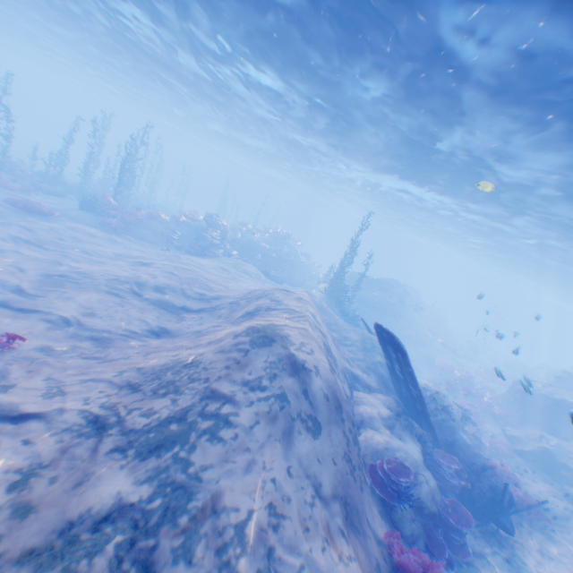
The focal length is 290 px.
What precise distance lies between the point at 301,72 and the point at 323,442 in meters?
16.4

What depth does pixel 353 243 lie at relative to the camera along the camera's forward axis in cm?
2264

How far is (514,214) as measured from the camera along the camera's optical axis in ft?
67.6

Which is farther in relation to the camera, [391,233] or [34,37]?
[391,233]

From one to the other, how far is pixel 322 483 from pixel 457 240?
4251 centimetres

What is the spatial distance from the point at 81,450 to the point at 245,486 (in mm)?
2383

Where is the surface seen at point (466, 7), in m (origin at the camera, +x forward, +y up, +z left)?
(7.59, 7.39, -4.78)

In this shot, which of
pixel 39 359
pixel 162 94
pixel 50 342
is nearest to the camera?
pixel 39 359

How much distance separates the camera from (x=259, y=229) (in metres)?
33.4

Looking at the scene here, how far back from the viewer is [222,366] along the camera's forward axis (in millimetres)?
5707

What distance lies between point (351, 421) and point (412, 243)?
6654 cm

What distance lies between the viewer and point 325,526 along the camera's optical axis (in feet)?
14.7

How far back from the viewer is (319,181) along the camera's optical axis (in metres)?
41.4

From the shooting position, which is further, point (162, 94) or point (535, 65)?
point (162, 94)

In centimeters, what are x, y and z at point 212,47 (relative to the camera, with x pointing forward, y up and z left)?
(1599, 1332, 412)

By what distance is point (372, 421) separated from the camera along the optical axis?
30.7ft

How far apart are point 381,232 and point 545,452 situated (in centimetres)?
6230

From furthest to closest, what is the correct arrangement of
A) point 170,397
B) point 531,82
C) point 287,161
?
point 287,161, point 531,82, point 170,397

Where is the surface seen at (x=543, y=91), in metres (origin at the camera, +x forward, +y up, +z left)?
(9.14, 6.21, -8.21)

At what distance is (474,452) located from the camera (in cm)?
1073

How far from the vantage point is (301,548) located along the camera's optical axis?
3.97 m

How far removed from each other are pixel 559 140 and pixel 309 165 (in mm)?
25831

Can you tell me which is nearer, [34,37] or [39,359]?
[39,359]
